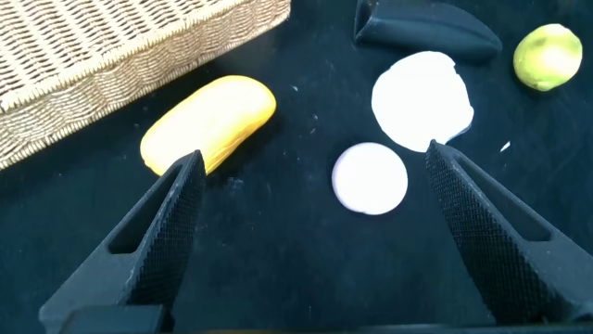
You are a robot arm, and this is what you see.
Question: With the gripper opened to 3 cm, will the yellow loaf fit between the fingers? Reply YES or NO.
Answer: NO

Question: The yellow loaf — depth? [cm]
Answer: 23.7

